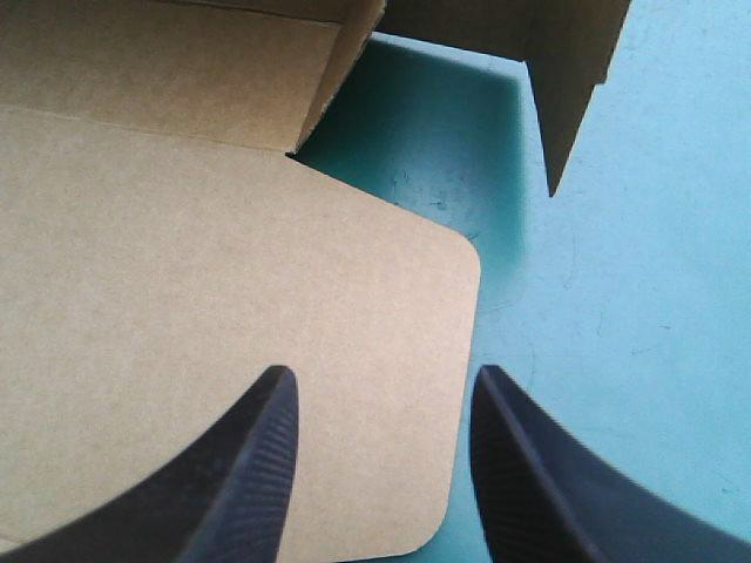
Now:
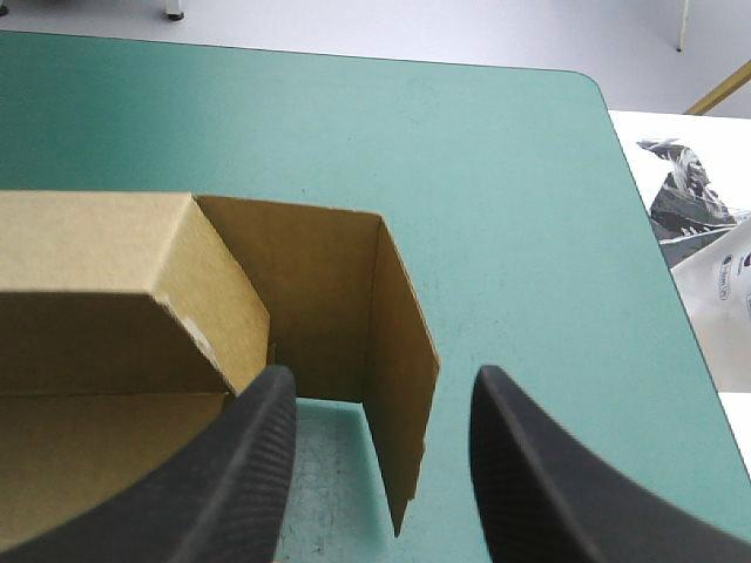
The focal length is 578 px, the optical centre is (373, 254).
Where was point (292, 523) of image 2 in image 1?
[408, 170]
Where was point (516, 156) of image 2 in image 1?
out of view
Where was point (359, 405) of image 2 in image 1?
[521, 65]
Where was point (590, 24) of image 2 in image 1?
out of view
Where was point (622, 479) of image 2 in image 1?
on the gripper
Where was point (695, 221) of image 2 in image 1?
out of view
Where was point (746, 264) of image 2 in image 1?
out of view
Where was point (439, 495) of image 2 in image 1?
[626, 178]
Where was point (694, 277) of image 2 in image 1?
out of view
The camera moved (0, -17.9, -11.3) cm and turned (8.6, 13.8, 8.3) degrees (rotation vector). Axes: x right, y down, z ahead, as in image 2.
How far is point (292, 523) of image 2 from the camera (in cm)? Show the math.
Match in image 1: (408, 170)
Lens distortion: small
Corrected for the turn = (408, 170) rotated by (-8.6, -13.8, -8.3) degrees = (262, 263)
Parallax in y = 263 - 523 = -260 px
Pixels from centre = 263 - 254 = 9 px
Depth = (focal length * move down - pixels from centre * move ahead) / parallax = (578 * (-17.9) - 9 * (-11.3)) / (-260) = (-10346.2 - (-101.7)) / (-260) = -10244.5 / (-260) = 39.4 cm
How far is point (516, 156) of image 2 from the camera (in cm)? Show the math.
Match in image 1: out of view, so can't triangulate
Estimated depth: about 63.2 cm
